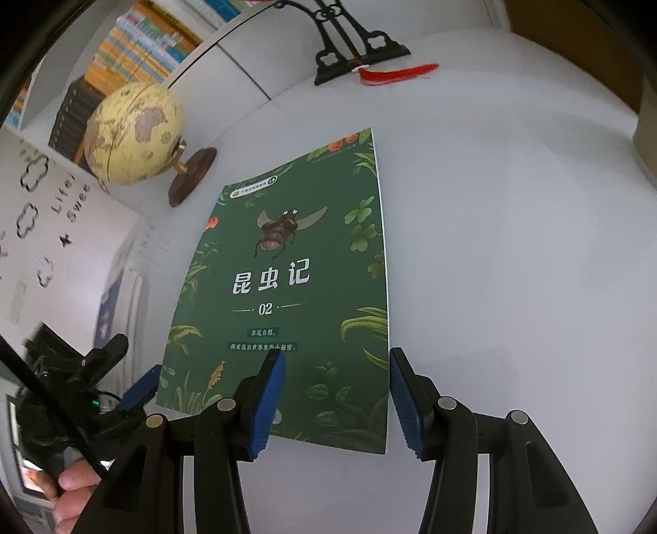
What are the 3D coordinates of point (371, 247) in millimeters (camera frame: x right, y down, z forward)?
(23, -26, 146)

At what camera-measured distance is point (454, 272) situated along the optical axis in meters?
0.123

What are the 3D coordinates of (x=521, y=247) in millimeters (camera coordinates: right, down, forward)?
(102, -23, 107)

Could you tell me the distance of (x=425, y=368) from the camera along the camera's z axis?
0.114 meters

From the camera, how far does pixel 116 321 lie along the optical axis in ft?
0.882

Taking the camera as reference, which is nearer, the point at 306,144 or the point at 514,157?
the point at 514,157

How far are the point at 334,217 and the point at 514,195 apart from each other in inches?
4.74

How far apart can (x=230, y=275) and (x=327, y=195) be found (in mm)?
101

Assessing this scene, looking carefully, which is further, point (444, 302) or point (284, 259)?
point (284, 259)

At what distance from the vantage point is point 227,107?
14.49 inches

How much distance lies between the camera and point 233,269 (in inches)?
7.80

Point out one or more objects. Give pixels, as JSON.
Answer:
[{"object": "yellow globe", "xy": [134, 132]}, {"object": "red tassel", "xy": [393, 74]}]

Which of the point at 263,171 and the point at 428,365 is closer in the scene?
the point at 428,365

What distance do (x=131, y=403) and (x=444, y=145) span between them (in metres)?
0.311

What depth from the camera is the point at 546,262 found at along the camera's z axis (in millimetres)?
97

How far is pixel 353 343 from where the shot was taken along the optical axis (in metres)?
0.129

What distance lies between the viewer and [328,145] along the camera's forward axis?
20.7 centimetres

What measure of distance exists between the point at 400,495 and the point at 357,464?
1.16 inches
